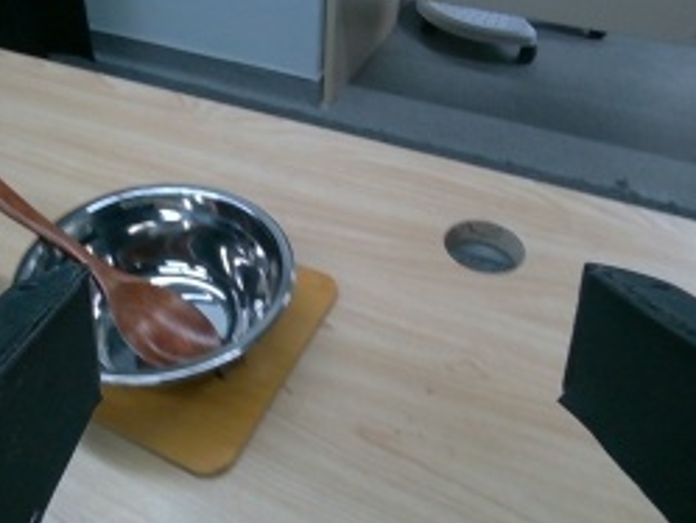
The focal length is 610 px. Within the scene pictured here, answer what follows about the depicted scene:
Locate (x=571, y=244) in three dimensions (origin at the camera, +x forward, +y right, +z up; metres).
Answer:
(0.401, 0.140, 0.011)

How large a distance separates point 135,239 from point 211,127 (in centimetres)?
17.0

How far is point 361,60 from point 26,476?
1.87 metres

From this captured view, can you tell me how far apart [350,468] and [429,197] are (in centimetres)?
21.1

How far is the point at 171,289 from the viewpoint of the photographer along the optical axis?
0.34 m

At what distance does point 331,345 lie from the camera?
326 mm

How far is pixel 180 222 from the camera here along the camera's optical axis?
336 mm

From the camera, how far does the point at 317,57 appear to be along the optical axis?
160.9 cm

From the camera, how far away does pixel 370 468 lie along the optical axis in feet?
0.91

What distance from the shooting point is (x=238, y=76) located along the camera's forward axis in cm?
171.0

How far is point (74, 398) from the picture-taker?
81 millimetres

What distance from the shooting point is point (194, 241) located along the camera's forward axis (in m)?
0.34

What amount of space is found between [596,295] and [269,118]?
42.3 centimetres

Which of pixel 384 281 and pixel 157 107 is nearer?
pixel 384 281

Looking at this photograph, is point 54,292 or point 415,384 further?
point 415,384

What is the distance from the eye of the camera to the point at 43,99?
48.9 cm

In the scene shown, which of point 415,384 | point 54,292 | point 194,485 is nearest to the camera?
point 54,292

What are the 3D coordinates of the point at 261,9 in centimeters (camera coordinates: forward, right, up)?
(156.8, -22.9, 66.0)

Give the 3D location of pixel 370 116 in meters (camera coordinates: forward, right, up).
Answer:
(1.649, 0.056, 0.392)

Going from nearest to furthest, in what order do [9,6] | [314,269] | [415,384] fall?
[415,384] < [314,269] < [9,6]

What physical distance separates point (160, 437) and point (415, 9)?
2.15 meters

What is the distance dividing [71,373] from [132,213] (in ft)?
0.87

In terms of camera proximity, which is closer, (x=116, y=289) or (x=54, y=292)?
(x=54, y=292)
